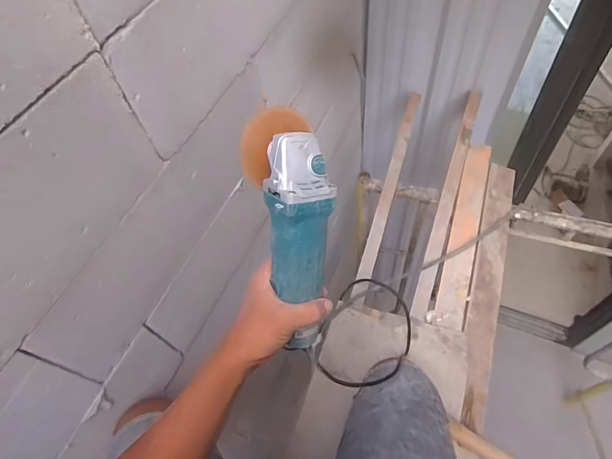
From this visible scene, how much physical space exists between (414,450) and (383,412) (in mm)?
78

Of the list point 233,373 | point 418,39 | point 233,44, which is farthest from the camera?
point 418,39

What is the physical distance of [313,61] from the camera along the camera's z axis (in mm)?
1056

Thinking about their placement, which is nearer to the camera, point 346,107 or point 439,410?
point 439,410

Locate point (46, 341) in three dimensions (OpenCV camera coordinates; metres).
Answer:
(-0.334, 0.144, 0.542)

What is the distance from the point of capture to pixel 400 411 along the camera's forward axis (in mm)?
677

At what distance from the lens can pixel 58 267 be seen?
52.3cm

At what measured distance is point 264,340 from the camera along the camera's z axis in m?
0.455

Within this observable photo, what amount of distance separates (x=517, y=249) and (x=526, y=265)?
11.6 cm

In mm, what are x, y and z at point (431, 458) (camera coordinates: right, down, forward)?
(190, 347, 622)

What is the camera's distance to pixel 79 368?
61.6cm

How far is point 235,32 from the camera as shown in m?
0.693

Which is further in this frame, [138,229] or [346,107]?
[346,107]

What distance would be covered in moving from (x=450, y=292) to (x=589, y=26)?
0.895m

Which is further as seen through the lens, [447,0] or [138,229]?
[447,0]

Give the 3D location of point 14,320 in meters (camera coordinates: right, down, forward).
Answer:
(-0.341, 0.106, 0.493)

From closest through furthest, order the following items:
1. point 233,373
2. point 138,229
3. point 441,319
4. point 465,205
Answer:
point 233,373 → point 138,229 → point 441,319 → point 465,205

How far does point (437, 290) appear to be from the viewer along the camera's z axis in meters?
0.995

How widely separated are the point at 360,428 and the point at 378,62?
1.193 metres

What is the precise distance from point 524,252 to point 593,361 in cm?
85.8

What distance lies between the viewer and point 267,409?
5.556ft

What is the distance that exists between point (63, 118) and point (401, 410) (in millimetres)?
640

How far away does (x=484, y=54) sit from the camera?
1227mm
